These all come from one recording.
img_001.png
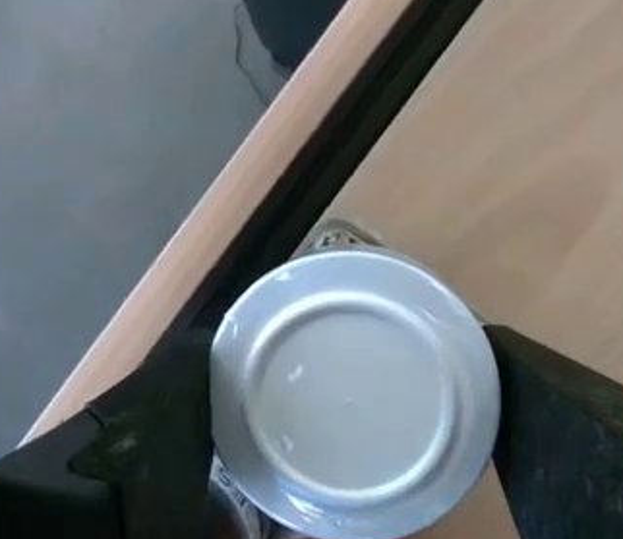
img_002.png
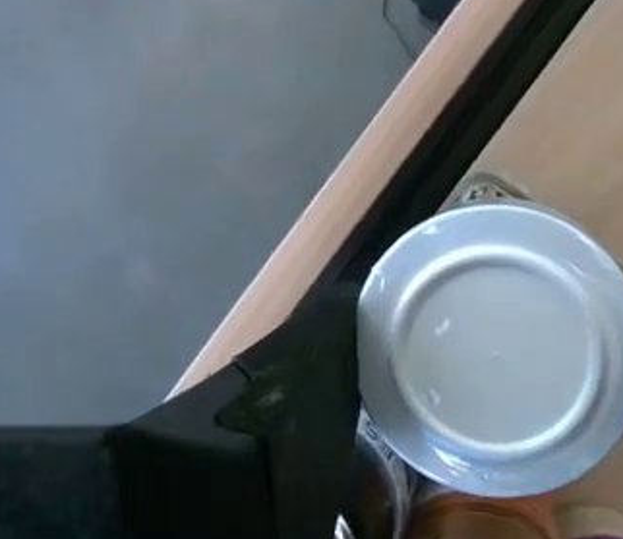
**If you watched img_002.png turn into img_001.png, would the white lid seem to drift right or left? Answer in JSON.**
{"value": "left"}

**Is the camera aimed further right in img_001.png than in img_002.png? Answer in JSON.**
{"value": "yes"}

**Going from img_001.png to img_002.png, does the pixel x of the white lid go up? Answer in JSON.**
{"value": "yes"}

